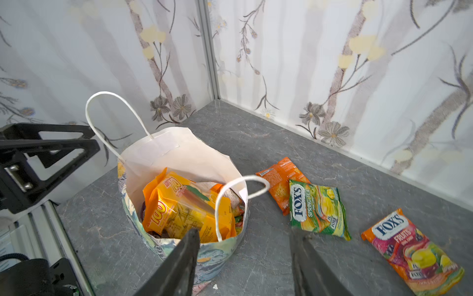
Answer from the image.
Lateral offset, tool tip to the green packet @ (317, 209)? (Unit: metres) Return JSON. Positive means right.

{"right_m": 0.201}

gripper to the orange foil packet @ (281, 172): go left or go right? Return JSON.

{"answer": "right"}

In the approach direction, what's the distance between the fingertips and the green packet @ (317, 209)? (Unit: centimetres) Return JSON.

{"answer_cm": 25.5}

